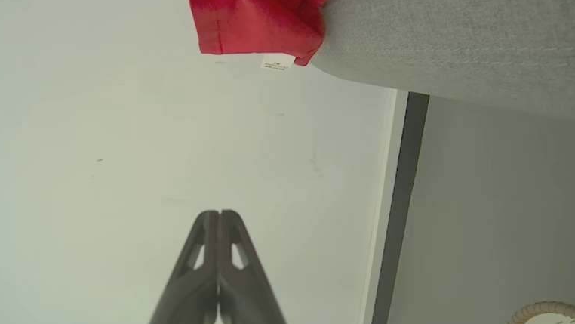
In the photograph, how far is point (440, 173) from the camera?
0.706 m

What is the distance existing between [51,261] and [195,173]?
33.1cm

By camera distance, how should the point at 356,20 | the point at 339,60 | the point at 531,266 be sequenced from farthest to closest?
1. the point at 531,266
2. the point at 339,60
3. the point at 356,20

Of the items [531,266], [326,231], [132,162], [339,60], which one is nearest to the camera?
[339,60]

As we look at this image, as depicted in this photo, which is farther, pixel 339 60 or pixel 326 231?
pixel 326 231

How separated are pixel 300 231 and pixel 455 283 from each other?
0.946ft

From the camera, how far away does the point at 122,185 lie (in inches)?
24.52

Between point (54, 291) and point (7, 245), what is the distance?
12.8 cm

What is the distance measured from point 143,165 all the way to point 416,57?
19.64 inches

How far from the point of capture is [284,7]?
28.2 cm

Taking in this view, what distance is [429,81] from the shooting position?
0.271 metres

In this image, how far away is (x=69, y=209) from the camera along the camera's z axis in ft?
2.003

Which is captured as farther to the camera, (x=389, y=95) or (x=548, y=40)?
(x=389, y=95)

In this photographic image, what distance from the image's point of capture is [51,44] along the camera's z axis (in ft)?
1.745

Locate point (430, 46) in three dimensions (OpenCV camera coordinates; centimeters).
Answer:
(8.0, -6.5, 23.0)

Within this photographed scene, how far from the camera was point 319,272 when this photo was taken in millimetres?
773

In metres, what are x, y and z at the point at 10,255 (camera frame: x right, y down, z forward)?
(-0.517, 0.171, 0.604)

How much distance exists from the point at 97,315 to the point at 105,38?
21.09 inches

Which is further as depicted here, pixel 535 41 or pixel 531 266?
pixel 531 266

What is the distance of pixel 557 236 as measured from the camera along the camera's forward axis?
19.70 inches

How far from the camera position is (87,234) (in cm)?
63.2

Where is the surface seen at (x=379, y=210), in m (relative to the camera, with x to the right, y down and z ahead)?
(0.181, 0.097, 0.755)

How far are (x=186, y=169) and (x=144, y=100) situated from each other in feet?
0.445
